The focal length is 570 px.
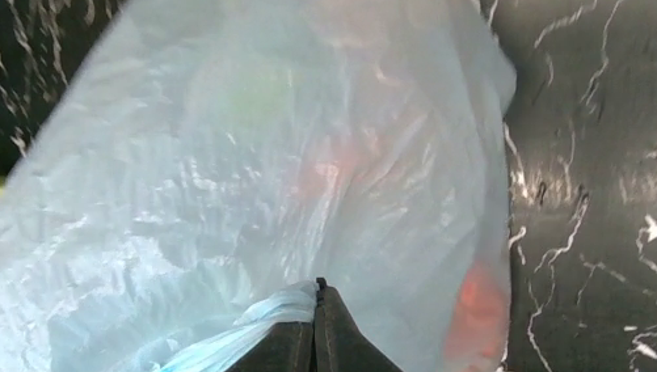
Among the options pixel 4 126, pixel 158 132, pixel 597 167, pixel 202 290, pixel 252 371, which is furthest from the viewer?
pixel 4 126

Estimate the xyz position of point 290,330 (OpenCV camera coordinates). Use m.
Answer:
(-0.007, 0.028, 0.107)

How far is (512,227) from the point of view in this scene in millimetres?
335

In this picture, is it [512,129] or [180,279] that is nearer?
[180,279]

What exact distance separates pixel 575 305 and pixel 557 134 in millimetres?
104

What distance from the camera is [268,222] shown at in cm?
20.4

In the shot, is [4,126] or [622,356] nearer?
[622,356]

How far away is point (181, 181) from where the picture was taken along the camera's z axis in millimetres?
212

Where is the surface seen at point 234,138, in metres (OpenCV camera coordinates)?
(-0.036, -0.018, 0.217)

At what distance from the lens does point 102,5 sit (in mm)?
398

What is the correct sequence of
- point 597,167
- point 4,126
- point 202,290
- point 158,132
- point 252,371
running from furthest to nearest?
point 4,126
point 597,167
point 158,132
point 202,290
point 252,371

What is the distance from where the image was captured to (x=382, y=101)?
0.230 m

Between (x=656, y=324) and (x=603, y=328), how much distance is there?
0.027 m

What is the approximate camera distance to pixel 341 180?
0.690ft

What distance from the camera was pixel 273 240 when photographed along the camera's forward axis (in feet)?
0.663

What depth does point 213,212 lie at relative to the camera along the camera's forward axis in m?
0.206

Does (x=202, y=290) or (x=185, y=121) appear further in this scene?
(x=185, y=121)

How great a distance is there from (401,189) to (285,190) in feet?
0.150

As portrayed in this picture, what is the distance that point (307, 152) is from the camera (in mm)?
213

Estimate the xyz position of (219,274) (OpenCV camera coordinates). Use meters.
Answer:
(-0.038, 0.031, 0.199)

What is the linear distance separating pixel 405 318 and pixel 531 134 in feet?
0.508

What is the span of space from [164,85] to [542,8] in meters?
0.194

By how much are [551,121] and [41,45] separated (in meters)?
0.362
